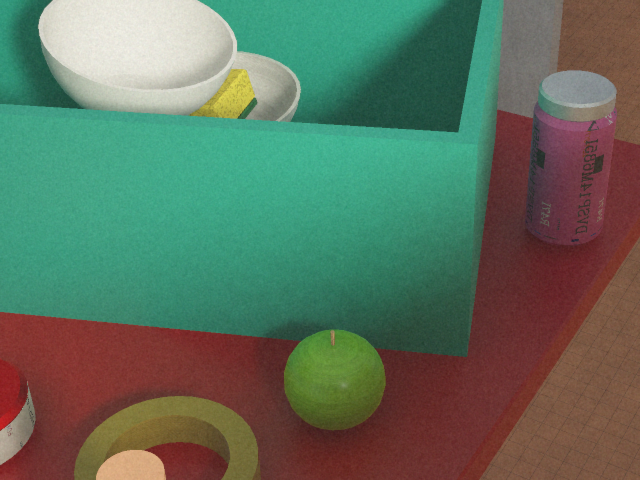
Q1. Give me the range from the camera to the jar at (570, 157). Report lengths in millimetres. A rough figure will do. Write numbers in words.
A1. Eight hundred twenty-two millimetres

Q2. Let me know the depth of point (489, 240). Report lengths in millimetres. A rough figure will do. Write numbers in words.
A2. Eight hundred eighty-six millimetres

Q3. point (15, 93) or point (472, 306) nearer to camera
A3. Point (472, 306)

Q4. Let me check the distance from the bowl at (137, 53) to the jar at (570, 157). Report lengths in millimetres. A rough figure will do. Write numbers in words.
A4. Three hundred forty-five millimetres

